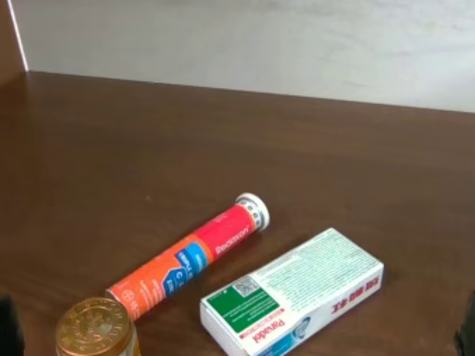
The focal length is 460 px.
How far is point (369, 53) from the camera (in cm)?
58.4
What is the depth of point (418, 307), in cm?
31.2
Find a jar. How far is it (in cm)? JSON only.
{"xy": [98, 353], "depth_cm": 22.9}
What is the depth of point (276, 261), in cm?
31.3
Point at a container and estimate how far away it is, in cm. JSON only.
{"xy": [167, 272], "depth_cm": 31.2}
